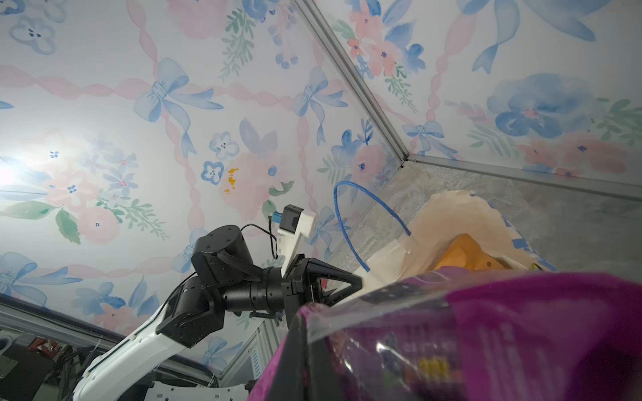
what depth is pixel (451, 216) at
12.0 inches
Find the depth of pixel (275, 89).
24.7 inches
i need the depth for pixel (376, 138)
31.4 inches
